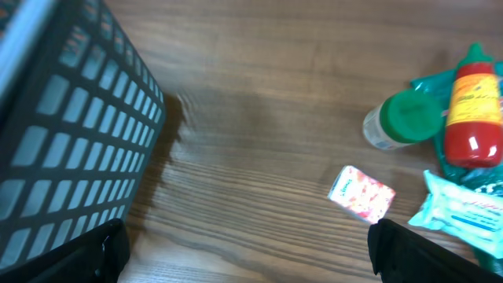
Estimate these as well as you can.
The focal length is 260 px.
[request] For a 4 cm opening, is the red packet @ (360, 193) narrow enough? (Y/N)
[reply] N
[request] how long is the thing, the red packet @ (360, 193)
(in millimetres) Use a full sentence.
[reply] The object referred to as the red packet @ (360, 193) is roughly 78 mm long.
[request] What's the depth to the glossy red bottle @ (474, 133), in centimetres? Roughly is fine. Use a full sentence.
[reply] The camera sees the glossy red bottle @ (474, 133) at a depth of 32 cm.
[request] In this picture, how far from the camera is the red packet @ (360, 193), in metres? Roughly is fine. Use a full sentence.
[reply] Looking through the camera, the red packet @ (360, 193) is about 0.35 m away.
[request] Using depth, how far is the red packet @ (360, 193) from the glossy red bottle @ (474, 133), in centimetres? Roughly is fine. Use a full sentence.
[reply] The distance from the red packet @ (360, 193) to the glossy red bottle @ (474, 133) is 16 cm.
